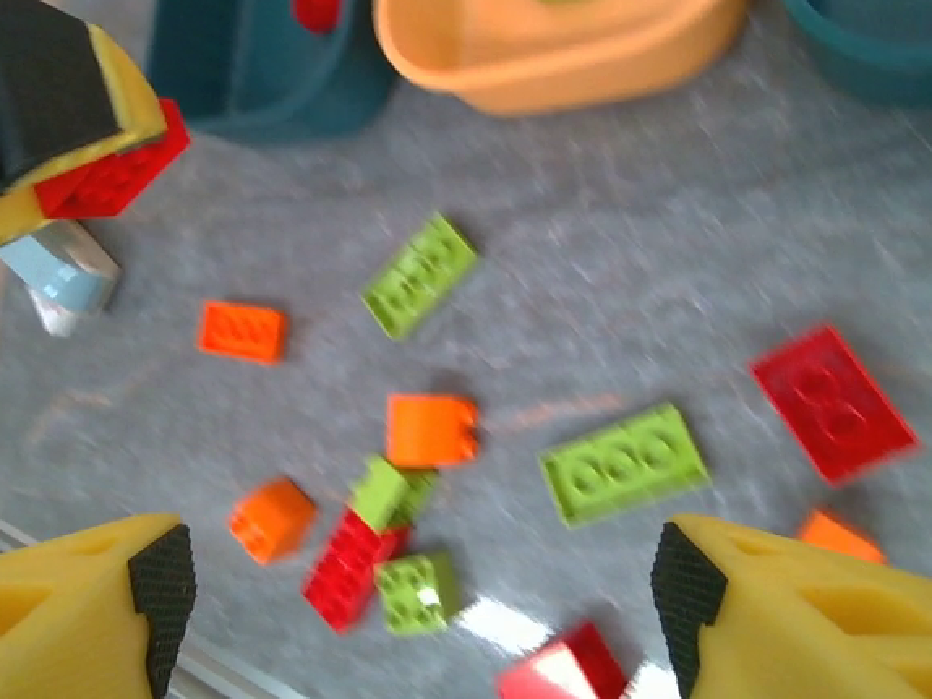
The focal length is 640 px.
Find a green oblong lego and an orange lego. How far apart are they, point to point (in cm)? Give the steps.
Green oblong lego: pixel (619, 467), depth ≈ 26.9 cm
Orange lego: pixel (271, 521), depth ≈ 34.6 cm
Gap across the image ≈ 17.4 cm
Depth gap = 34.6 - 26.9 = 7.7 cm
Distance = √(gap across the image² + depth gap²) = √(17.4² + 7.7²) = 19.0 cm
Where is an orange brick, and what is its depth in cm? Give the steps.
Pixel: (235, 330)
Opposite edges: (238, 356), (247, 305)
Size in pixels = √((247 - 238)² + (356 - 305)²) = 52 px
Actual size ≈ 3.2 cm
Depth = focal length × actual size / size in pixels = 640 × 3.2 / 52 = 39.4 cm
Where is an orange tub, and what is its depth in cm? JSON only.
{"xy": [462, 26], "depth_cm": 34.3}
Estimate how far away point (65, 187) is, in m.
0.239
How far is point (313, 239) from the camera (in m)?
0.389
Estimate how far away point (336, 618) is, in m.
0.319
